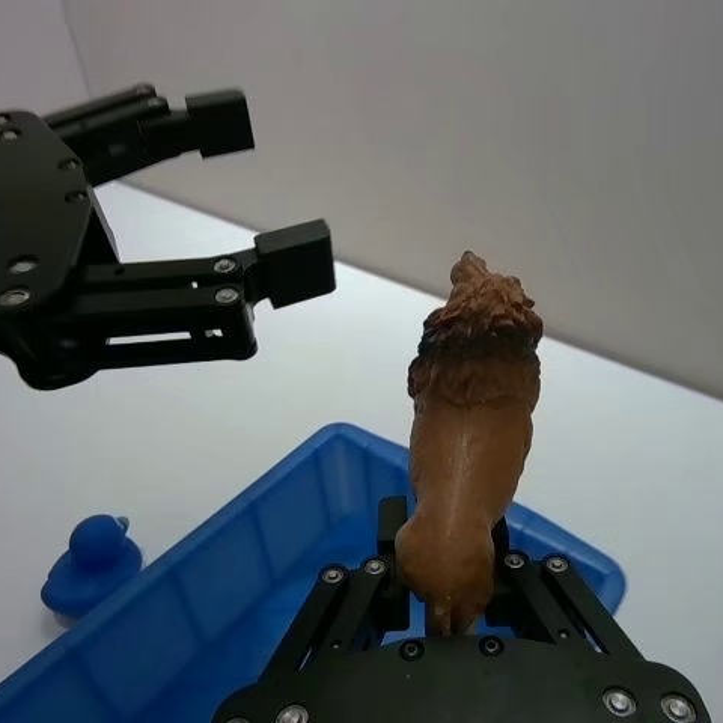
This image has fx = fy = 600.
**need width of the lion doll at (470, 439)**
About 0.031 m, judging by the image.

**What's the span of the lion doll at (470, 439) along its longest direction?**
close to 0.091 m

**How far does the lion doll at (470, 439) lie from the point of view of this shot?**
0.149 m from the camera.

